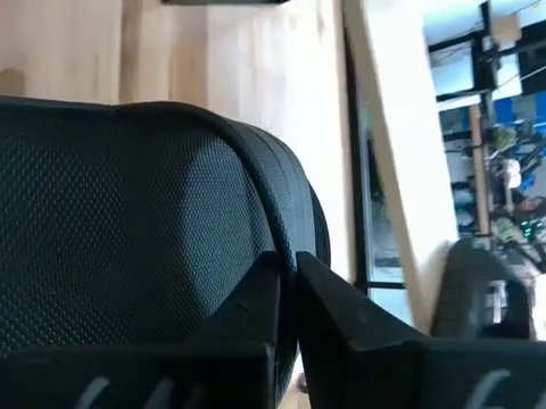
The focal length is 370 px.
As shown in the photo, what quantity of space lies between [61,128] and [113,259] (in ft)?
0.128

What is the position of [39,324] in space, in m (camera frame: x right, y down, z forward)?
(-0.060, 0.031, 0.091)

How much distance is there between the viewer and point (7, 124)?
93 mm

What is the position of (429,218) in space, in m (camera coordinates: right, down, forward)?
(0.136, 0.012, 0.328)

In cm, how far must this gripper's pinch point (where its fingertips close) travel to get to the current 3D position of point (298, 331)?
2.3

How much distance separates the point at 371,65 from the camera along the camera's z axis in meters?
0.243

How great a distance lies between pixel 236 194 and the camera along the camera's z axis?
12.5 centimetres

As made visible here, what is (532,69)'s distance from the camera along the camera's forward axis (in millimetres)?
2791

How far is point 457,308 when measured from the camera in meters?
0.313

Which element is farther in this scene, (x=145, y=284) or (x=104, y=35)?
(x=104, y=35)

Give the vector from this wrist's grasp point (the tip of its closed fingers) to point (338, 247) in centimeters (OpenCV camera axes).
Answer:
(8.5, 4.0, 41.0)

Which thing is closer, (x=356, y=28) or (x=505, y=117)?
(x=356, y=28)

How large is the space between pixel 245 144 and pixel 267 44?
1.144ft

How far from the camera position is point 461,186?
141.01 inches

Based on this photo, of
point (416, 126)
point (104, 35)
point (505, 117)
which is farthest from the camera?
point (505, 117)

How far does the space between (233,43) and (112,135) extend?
0.289 metres

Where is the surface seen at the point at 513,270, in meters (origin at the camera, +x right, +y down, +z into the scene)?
(0.218, 0.060, 0.342)

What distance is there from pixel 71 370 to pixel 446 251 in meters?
0.400

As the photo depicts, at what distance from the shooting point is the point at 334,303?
0.240 feet

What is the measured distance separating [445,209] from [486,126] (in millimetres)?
3034

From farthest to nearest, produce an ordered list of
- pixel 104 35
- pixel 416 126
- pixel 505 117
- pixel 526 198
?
pixel 505 117, pixel 526 198, pixel 416 126, pixel 104 35

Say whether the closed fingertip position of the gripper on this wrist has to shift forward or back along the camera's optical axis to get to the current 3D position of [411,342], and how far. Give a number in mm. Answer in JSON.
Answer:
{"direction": "back", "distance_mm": 67}

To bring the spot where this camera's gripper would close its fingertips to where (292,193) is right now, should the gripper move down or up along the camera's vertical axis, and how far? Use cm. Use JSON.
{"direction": "up", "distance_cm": 2.3}

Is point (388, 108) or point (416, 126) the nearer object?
point (388, 108)

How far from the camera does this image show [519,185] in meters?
3.029

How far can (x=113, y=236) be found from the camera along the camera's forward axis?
0.103 meters

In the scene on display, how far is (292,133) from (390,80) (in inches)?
7.33
